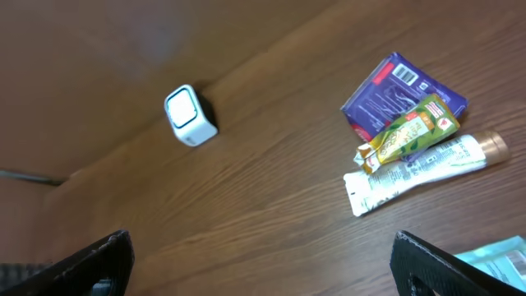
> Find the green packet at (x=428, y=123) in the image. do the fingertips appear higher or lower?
Lower
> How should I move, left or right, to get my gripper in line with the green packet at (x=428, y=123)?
Right
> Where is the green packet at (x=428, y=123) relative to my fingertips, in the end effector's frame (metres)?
0.218 m right; 0.045 m down; 0.258 m forward
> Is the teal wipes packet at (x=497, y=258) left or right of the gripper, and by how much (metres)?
0.274 m right
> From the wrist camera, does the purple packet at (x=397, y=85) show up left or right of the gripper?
Right
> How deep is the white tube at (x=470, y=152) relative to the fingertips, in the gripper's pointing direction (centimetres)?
~24.1 cm
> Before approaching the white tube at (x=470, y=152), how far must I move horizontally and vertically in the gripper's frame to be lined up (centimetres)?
27.2 cm right; 7.9 cm down
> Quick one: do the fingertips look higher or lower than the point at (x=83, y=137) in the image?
Lower
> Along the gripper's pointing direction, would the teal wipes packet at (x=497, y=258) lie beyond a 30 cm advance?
No
